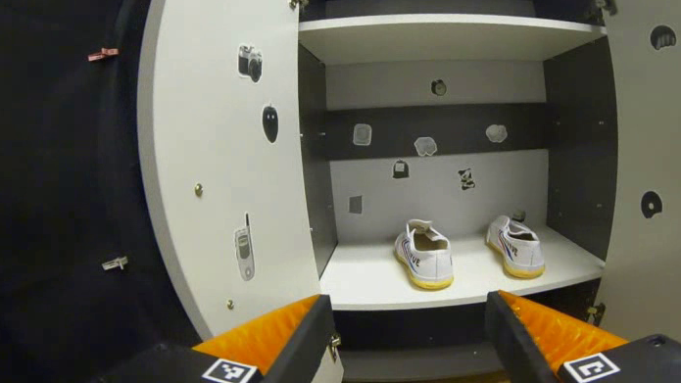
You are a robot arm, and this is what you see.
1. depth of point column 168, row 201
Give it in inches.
6.5 in.
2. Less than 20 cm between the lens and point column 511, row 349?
Yes.
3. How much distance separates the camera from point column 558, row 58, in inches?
18.4 in.
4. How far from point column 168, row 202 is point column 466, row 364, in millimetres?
564 mm.
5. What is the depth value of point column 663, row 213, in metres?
0.235 m.
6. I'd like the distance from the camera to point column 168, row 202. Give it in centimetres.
16.5 cm.
